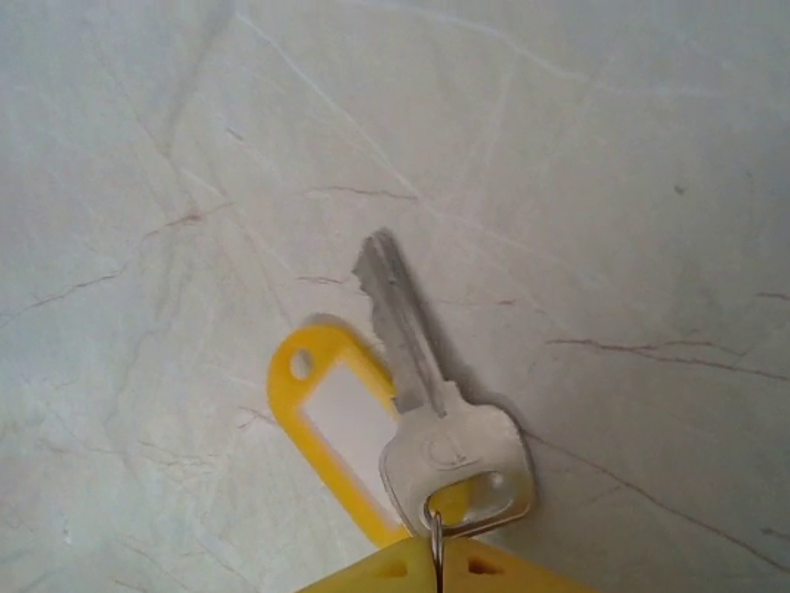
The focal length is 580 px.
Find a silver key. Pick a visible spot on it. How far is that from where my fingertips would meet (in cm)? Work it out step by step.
Where the fingertips would meet: pixel (439, 573), depth ≈ 9.3 cm
Silver key: pixel (447, 442), depth ≈ 9.6 cm
Forward = object depth − fingertip depth = 9.6 − 9.3 = 0.3 cm
Right of the fingertips ≈ 0.1 cm
Down from the fingertips ≈ -2.1 cm
Distance = √(forward² + right² + down²) = √(0.3² + 0.1² + (-2.1)²) = 2.1 cm
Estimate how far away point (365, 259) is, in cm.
10.3
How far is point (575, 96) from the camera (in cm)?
7.6
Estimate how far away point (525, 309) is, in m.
0.087
